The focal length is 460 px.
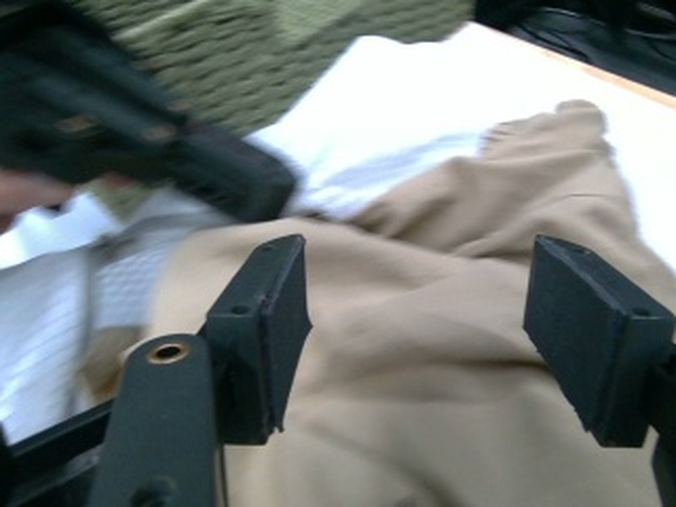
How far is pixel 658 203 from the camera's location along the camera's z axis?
0.29 metres

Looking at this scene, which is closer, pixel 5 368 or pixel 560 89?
pixel 5 368

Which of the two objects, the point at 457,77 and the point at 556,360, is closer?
the point at 556,360

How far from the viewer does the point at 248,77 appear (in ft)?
1.04

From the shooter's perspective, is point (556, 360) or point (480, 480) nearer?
point (556, 360)

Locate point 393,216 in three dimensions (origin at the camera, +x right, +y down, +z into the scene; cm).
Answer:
(3.1, -2.0, 25.2)

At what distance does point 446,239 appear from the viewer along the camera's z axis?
248 mm

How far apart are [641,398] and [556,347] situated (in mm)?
20

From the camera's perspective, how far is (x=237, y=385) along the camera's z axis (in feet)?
0.25

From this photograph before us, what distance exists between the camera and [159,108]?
0.15m

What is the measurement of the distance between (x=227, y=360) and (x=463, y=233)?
0.637 ft

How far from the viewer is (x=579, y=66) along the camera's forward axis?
1.248ft

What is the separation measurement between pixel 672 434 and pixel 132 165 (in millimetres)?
146

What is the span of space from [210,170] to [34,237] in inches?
9.38

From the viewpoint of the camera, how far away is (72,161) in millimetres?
138

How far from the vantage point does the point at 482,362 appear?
192 millimetres

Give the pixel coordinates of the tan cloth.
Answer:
(438, 402)

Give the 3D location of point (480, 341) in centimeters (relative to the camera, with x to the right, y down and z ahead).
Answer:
(6.1, 3.7, 19.0)
